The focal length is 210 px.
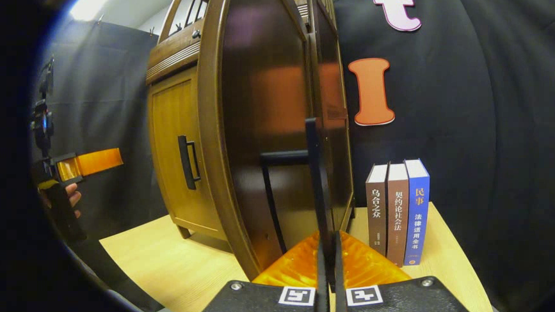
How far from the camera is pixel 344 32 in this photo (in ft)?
2.229

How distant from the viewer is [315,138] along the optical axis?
9.7 centimetres

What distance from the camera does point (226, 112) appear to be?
0.295 ft

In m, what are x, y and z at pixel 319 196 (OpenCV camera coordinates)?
(0.021, 0.024, 0.103)

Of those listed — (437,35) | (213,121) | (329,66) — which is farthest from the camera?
(437,35)

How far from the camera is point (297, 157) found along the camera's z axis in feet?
0.380

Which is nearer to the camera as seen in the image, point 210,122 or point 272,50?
point 210,122

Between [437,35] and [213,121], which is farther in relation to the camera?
[437,35]

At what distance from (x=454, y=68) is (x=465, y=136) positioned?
0.322 meters

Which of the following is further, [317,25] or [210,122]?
[317,25]

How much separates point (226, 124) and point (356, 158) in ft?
2.510

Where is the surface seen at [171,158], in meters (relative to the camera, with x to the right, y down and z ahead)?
(-0.314, 0.017, 0.545)

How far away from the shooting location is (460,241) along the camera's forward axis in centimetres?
58.6

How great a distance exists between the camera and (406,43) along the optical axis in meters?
0.572

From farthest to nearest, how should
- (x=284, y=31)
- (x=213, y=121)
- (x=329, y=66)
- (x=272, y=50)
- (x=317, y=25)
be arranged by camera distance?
(x=329, y=66)
(x=317, y=25)
(x=284, y=31)
(x=272, y=50)
(x=213, y=121)

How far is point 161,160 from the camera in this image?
1.875ft

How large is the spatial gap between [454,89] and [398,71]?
0.246 metres

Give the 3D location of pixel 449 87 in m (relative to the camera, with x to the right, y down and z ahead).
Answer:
(0.640, -0.289, 0.530)

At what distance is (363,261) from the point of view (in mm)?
90

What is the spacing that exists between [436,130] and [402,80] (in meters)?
0.264

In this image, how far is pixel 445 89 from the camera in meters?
0.539

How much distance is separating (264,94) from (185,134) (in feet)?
1.414

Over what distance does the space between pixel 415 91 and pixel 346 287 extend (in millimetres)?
800
